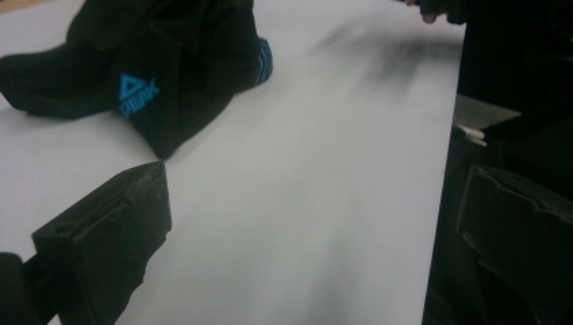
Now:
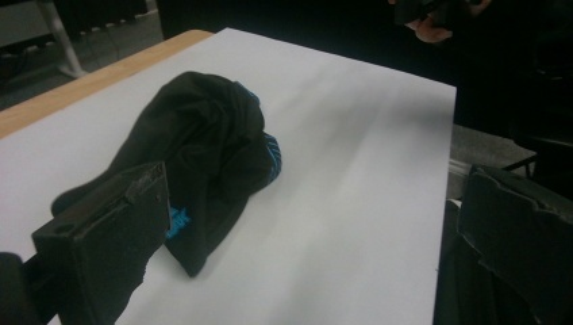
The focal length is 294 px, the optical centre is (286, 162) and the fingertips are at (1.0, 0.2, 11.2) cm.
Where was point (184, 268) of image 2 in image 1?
[152, 149]
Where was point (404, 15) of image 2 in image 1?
out of view
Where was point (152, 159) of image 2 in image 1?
[117, 27]
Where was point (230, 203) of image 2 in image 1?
[211, 97]
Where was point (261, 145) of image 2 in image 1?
[247, 20]
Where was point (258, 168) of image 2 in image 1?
[244, 52]
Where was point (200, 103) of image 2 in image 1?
out of view
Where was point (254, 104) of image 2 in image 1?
out of view
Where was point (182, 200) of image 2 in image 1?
[152, 70]
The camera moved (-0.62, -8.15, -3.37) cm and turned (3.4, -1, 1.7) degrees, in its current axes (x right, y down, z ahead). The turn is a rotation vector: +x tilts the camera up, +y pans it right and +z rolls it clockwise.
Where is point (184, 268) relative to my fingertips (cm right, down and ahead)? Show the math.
In image 1: (152, 149)
Lens distortion: small
With the camera's turn undone = (152, 149) rotated by (-3.4, 1, -1.7) degrees = (158, 170)
Shift in y = 170 - 268 = -98 px
Pixels from centre = 170 - 162 = 8 px
Depth = (focal length × move down - pixels from centre × move ahead) / shift = (294 × (-8.15) - 8 × (-3.37)) / (-98) = (-2396.1 - (-26.96)) / (-98) = -2369.14 / (-98) = 24.2 cm
Right of the camera = (x - centre x) × depth / focal length = (184 - 286) × 24.2 / 294 = -8.4 cm
Down from the camera = (y - centre y) × depth / focal length = (268 - 162) × 24.2 / 294 = 8.7 cm
From the fingertips = (right, down, depth) - fingertips = (-8.4, 8.7, 24.2) - (1.0, 0.2, 11.2) = (-9.4, 8.5, 13.0) cm
If I closed now, would that point be between the fingertips? no
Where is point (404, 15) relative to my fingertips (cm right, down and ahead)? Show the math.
In image 1: out of view, so can't triangulate
Depth by eye ≈ 25.0 cm
Right of the camera = (x - centre x) × depth / focal length = (404 - 286) × 25.0 / 294 = 10.0 cm
Down from the camera = (y - centre y) × depth / focal length = (15 - 162) × 25.0 / 294 = -12.5 cm
From the fingertips = (right, down, depth) - fingertips = (10.0, -12.5, 25.0) - (1.0, 0.2, 11.2) = (9.0, -12.7, 13.8) cm
If I closed now, would that point be between the fingertips? no
